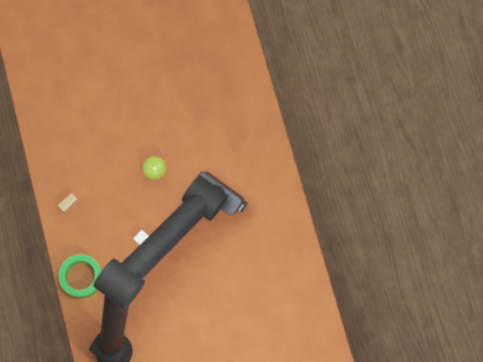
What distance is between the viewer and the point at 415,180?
3631 millimetres

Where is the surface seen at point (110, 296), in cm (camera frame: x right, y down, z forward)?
(-26.1, 23.1, 217.1)

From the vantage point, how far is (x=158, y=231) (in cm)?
228.0

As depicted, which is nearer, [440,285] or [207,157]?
[207,157]

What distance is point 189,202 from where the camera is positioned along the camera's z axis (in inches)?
92.67

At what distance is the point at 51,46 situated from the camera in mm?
2935

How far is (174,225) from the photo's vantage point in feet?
7.540

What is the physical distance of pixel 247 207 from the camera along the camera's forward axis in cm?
284.0

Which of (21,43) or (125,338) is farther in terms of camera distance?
(21,43)

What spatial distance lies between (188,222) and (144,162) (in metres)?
0.536

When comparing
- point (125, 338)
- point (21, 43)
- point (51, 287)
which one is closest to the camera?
point (125, 338)

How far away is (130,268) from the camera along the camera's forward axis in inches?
86.36

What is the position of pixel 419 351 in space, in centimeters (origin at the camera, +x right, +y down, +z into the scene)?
(57.2, 55.0, 349.8)

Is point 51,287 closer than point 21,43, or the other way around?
point 21,43

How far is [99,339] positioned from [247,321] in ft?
1.278

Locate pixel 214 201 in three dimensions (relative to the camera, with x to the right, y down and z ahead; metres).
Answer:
(-0.058, 0.045, 2.371)

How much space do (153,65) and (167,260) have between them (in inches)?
20.92

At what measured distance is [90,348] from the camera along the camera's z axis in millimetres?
2624

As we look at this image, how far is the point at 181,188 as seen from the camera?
2.849 m

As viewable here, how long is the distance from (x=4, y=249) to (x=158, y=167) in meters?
0.971

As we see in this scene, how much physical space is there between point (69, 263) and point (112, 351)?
0.291 metres

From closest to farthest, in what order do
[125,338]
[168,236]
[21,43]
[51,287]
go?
1. [168,236]
2. [125,338]
3. [21,43]
4. [51,287]

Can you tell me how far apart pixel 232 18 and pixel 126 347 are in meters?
0.944
